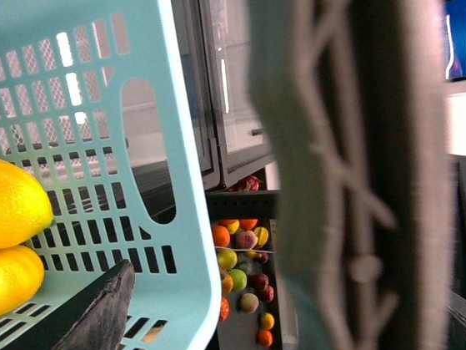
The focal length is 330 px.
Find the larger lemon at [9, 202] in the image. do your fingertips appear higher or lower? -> Lower
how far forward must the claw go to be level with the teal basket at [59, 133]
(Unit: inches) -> Roughly 6.6 in
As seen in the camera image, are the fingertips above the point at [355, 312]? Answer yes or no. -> Yes
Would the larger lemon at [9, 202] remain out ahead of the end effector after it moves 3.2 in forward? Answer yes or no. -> Yes
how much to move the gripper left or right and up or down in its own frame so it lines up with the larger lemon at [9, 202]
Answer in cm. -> Left 16.7 cm; down 4.5 cm
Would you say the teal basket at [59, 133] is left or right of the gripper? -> Left
